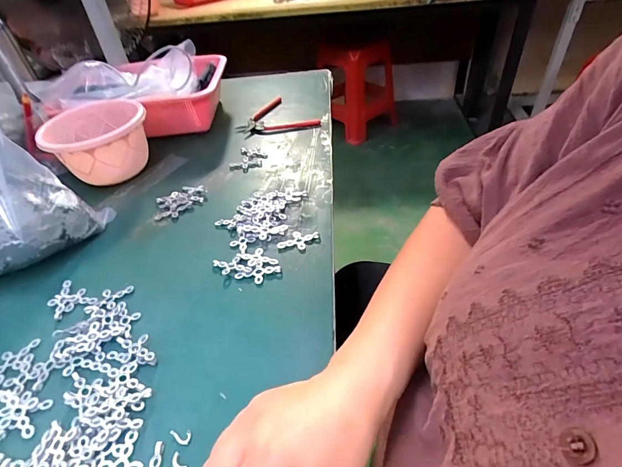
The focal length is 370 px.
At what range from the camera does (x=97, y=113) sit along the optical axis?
1.870 feet

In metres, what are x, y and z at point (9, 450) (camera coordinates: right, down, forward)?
(-0.232, 0.166, 0.282)

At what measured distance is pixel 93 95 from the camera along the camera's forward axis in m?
0.604

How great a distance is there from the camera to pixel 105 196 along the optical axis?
0.553 m

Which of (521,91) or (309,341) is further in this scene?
(521,91)

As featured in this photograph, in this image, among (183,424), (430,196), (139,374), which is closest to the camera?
(183,424)

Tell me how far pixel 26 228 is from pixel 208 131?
1.085ft

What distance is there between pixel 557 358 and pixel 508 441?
42 mm

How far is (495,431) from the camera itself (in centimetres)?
16.6

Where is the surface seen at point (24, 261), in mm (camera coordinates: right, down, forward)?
(-323, 32, 414)

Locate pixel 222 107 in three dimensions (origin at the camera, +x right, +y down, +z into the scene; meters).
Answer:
(-0.172, -0.244, 0.714)

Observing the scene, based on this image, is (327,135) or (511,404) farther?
(327,135)

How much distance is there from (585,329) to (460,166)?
8.24 inches

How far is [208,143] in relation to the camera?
62.3 centimetres

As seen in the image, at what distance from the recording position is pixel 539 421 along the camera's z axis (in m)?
0.155

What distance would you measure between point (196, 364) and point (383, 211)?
129.8 centimetres

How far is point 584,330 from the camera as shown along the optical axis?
0.150 m

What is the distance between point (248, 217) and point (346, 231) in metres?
0.989

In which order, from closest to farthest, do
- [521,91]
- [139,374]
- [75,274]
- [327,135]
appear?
[139,374] < [75,274] < [327,135] < [521,91]

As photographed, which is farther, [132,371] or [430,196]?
[430,196]

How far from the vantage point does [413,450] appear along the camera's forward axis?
23.8cm

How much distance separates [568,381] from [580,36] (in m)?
2.180

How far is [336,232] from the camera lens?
1.417m
